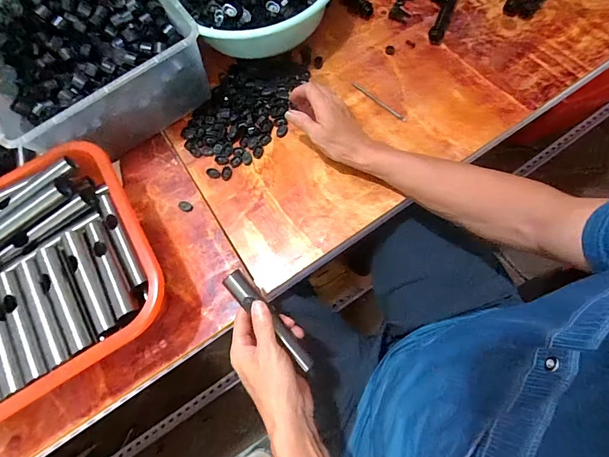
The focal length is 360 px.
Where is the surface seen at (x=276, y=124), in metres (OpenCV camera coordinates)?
(-0.046, -0.170, 0.586)

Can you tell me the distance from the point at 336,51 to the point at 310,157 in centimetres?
21.1

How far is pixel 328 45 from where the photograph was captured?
0.64 meters

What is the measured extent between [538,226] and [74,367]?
53.8 centimetres

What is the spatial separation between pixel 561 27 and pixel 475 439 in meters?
0.65

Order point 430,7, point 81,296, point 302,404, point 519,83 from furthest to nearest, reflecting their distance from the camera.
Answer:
point 430,7 → point 519,83 → point 81,296 → point 302,404

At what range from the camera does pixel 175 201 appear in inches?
22.31

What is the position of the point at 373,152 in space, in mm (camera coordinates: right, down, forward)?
(96, -107, 502)

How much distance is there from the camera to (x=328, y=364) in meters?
0.55

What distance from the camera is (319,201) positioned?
1.770 feet

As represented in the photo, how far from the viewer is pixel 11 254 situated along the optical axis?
47.2cm

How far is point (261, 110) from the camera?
0.59 metres

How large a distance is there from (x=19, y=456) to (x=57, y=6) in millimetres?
633

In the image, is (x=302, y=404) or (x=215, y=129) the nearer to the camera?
(x=302, y=404)

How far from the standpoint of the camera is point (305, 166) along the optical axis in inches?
22.10

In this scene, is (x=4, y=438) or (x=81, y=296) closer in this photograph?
(x=81, y=296)

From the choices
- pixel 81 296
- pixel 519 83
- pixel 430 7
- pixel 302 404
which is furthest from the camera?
pixel 430 7

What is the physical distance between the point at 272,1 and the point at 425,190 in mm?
374

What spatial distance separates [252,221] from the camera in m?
0.54

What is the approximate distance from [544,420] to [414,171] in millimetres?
327

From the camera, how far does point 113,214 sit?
47.7 cm

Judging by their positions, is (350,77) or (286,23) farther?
(350,77)

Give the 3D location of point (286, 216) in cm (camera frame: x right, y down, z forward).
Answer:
(-2.7, -1.9, 54.1)
